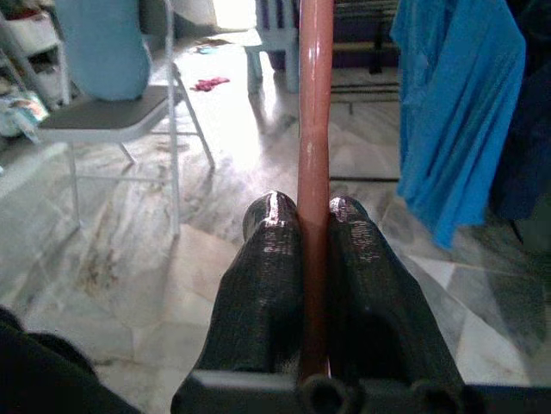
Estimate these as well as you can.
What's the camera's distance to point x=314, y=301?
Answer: About 7.5 centimeters.
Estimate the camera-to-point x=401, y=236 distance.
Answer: About 110.3 centimeters.
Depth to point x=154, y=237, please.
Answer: About 120.4 centimeters.
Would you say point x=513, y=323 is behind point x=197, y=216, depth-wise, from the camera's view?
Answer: Nope.
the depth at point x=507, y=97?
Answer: About 57.8 centimeters.
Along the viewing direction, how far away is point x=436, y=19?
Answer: About 65.1 centimeters.
